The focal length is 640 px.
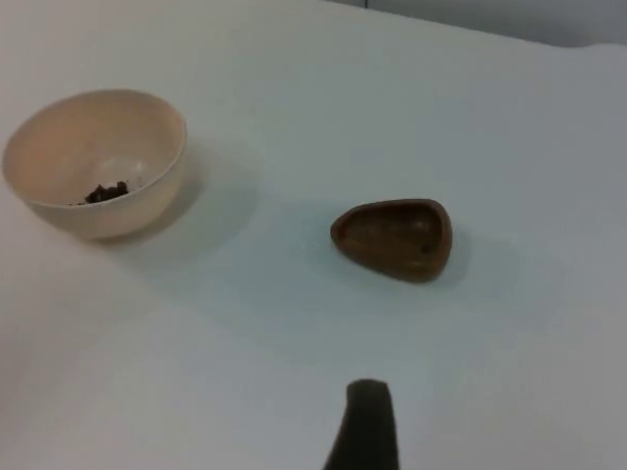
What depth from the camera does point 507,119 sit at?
619 millimetres

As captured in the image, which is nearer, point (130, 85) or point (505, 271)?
point (505, 271)

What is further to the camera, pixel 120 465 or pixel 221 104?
pixel 221 104

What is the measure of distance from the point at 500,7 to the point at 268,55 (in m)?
0.263

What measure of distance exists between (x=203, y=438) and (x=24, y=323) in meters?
0.172

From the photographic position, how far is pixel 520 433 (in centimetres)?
40.3

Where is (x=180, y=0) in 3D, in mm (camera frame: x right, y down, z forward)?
(-164, -289, 803)

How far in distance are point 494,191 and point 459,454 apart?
9.56 inches

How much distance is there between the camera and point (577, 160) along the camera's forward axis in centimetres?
57.5

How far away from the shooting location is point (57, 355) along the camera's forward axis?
18.03 inches

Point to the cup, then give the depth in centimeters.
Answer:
[392, 239], 51.4 centimeters

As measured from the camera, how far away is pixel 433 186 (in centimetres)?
55.9

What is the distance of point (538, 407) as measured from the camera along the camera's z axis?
0.415m

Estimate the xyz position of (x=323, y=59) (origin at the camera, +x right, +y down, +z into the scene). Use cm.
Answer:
(1.1, -19.1, 70.4)

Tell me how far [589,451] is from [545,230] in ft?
0.611

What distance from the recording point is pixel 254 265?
1.663 feet

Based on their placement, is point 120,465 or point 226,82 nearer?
point 120,465

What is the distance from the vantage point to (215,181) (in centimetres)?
57.6
